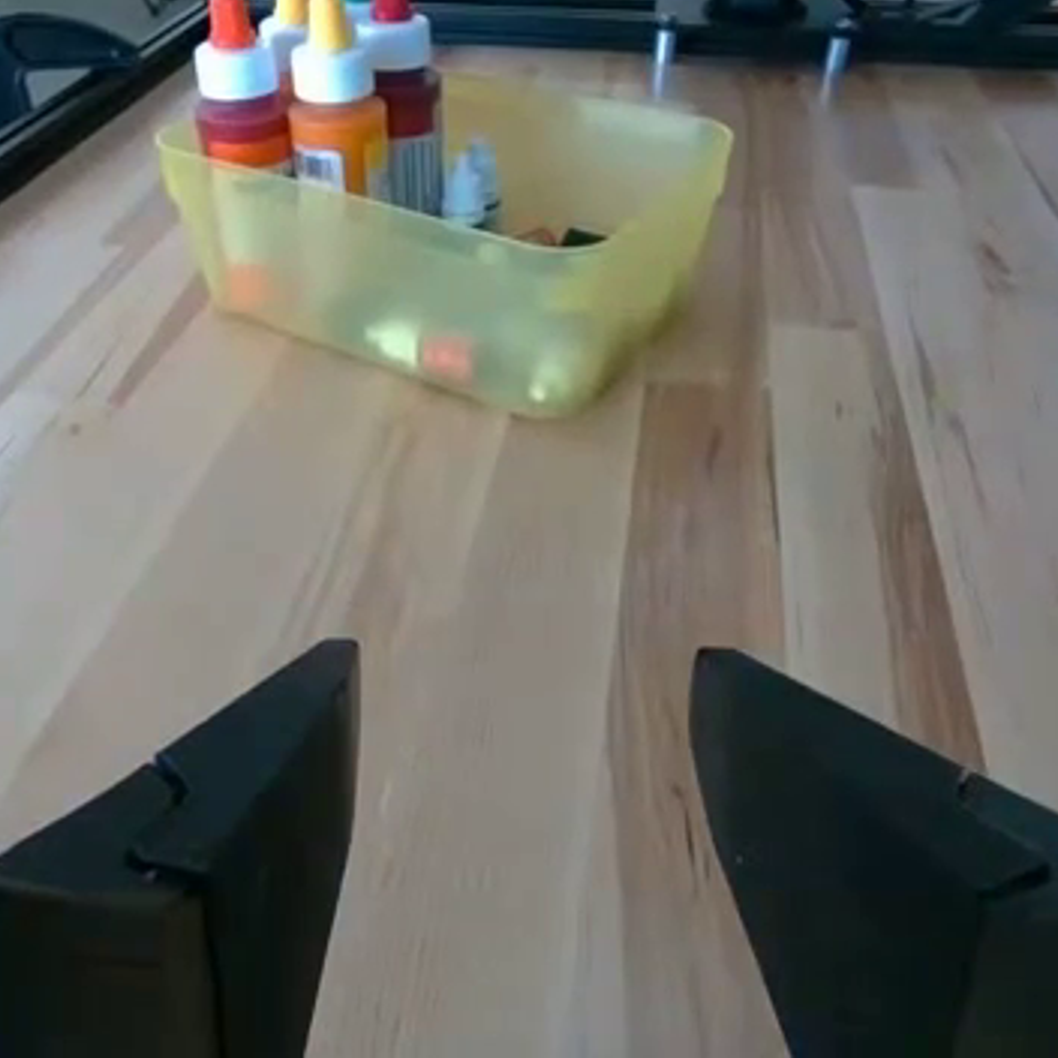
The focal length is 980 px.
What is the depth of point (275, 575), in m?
0.281
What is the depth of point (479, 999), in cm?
19.1
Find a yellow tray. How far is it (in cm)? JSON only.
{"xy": [512, 320], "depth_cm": 31.6}
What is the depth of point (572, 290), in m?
0.300
